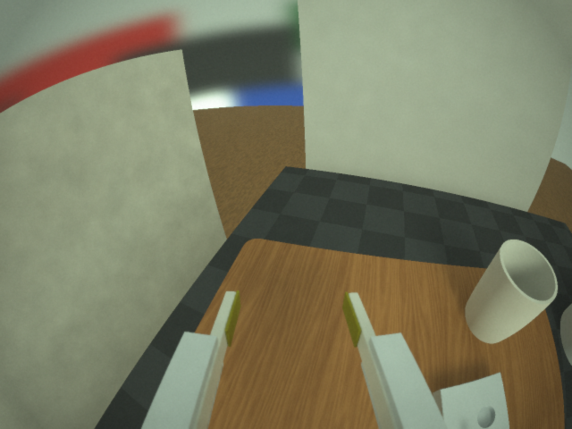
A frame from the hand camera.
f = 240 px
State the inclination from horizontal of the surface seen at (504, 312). 88 deg.
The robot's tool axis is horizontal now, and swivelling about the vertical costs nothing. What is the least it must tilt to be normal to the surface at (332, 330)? 90 deg.
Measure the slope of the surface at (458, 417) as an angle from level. 0 deg.
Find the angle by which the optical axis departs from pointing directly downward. 52 deg.
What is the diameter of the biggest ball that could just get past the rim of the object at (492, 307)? 67 millimetres.
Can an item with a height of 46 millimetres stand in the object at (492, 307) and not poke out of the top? Yep.
